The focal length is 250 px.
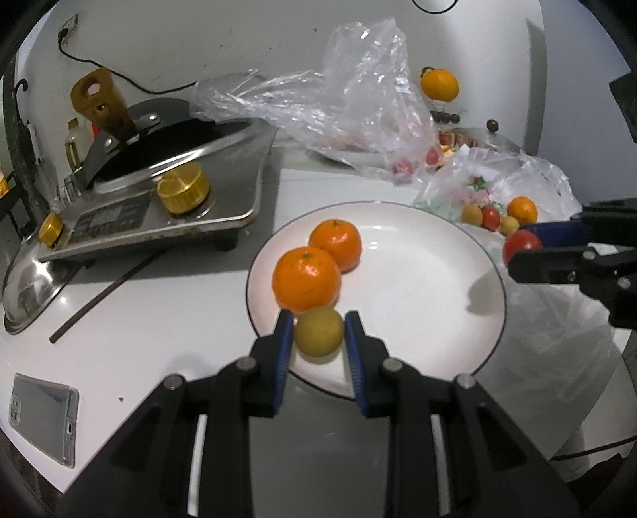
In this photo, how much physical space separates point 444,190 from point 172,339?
30.1 centimetres

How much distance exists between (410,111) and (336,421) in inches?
15.69

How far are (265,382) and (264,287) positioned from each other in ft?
0.290

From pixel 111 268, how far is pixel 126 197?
0.334 ft

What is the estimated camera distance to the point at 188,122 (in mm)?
297

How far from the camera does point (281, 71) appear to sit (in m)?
0.456

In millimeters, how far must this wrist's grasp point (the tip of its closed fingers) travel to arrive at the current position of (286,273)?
33

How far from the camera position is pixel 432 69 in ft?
1.375

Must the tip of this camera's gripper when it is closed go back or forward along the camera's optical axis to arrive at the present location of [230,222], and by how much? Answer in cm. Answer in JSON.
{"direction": "forward", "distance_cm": 2.9}

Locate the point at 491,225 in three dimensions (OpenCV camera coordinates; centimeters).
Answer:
(20.2, -3.7, 22.7)

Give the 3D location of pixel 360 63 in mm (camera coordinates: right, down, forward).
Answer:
(55, -248, 237)

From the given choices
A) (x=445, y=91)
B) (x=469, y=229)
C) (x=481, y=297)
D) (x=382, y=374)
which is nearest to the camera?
(x=382, y=374)

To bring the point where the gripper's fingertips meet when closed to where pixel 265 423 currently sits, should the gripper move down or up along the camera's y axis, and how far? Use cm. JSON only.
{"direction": "down", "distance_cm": 5.9}

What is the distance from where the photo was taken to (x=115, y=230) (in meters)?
0.160

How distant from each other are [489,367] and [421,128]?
0.343 m

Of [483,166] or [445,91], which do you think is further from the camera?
[445,91]

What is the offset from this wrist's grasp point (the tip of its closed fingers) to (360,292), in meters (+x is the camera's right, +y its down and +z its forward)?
(0.032, -0.010, 0.042)

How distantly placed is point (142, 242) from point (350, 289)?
0.560ft

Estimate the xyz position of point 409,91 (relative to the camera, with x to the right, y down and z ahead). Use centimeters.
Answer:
(14.7, -26.4, 30.2)

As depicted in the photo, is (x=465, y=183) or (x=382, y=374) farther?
(x=465, y=183)

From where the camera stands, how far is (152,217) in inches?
6.46

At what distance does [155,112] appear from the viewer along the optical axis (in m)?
0.264

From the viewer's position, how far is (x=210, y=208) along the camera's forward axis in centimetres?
16.3

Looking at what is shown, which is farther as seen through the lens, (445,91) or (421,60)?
(421,60)

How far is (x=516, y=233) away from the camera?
0.105 metres

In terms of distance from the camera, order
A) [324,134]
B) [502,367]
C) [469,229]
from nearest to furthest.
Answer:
[502,367] < [469,229] < [324,134]

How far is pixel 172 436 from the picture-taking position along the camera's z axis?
1.67 inches
